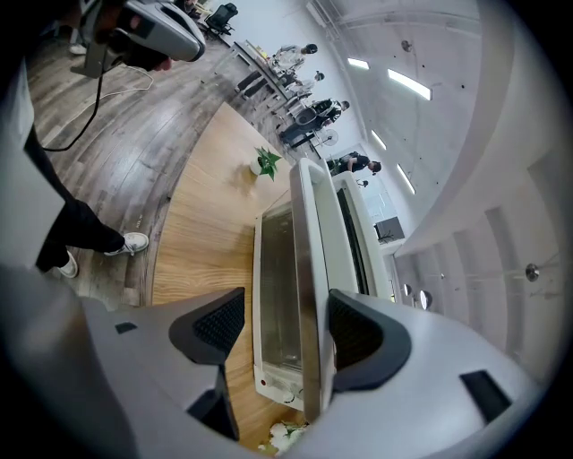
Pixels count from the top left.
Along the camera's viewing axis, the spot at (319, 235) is 0.10 m out.
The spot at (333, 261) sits 0.11 m from the camera.
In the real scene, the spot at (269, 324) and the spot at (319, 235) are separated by 0.23 m, point to point.
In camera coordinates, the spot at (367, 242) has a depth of 0.17 m.
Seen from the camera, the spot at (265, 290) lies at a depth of 0.26 m.
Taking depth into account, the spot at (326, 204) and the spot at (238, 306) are 0.11 m apart.
